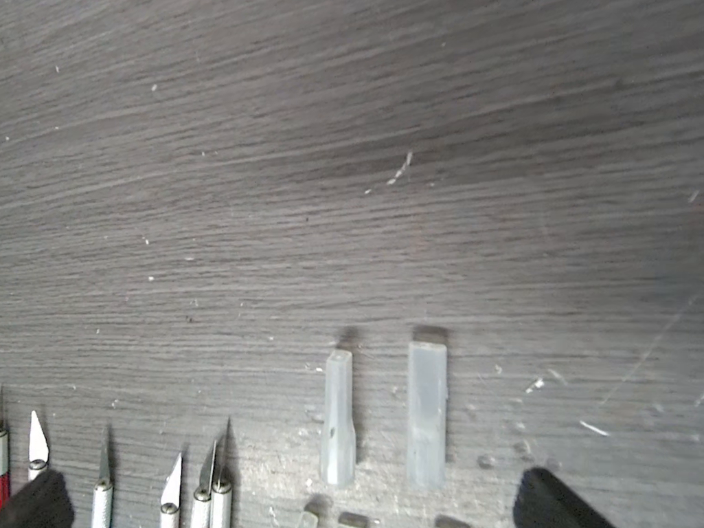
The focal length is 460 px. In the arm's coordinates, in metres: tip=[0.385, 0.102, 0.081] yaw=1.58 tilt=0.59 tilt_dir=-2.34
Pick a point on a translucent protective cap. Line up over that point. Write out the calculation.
Translucent protective cap: at (341, 435)
Spot straight below the gripper: (392, 376)
Error right in the image ≈ -0.015 m
Error up in the image ≈ -0.018 m
Image right, in the arm's axes = (cos(yaw), sin(yaw)) = (cos(1.58), sin(1.58)) = (-0.009, 1.000)
Image up, in the arm's axes = (-sin(yaw), cos(yaw)) = (-1.000, -0.009)
Move = error right × image right + error up × image up = -0.015 × (-0.009, 1.000) + (-0.018) × (-1.000, -0.009) = (0.018, -0.015) m
Target = tip + move = (0.385, 0.102) + (0.018, -0.015) = (0.403, 0.087) m
Distance to move = √(0.018² + (-0.015)²) = 0.023 m
Lined up to begin with (within 0.02 m)? 0.023 ≥ 0.02, so no
